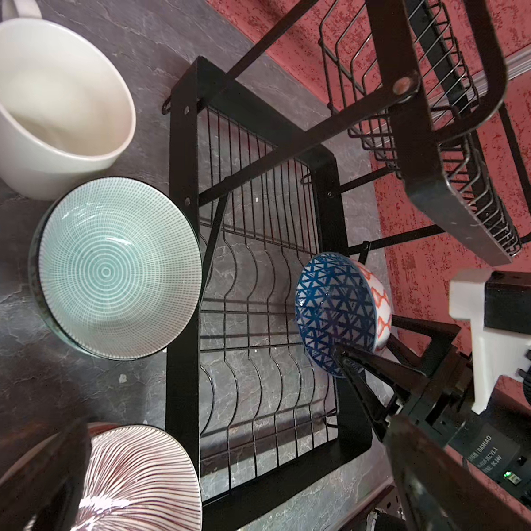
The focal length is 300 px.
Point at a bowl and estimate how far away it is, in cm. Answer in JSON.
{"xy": [119, 251], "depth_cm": 23.7}
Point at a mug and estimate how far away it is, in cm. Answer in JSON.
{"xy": [57, 111], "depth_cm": 23.1}
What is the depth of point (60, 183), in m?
0.202
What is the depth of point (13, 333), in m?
0.219
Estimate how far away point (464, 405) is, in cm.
21.4
